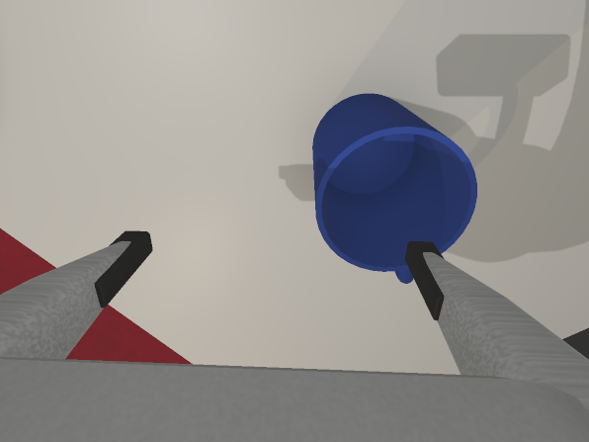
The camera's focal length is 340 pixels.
how far is it pixel <191, 182> to pixel <335, 15>
(in mm) Answer in a sentence.
Answer: It's about 159 mm.
From the camera, how far is the mug at <387, 184> (mm)? Answer in a sentence.
Answer: It's about 263 mm away.
Which is further off, pixel <191, 182> or pixel <230, 60>? Answer in a sentence.
Answer: Pixel <191, 182> sits farther back.
What's the distance to pixel <335, 15> from the camera position (mm)? Answer in a sentence.
Answer: I'd estimate 215 mm.
Depth estimate for pixel <230, 203>, please. (in mm) Answer in a sentence.
Answer: Pixel <230, 203> sits about 280 mm away.
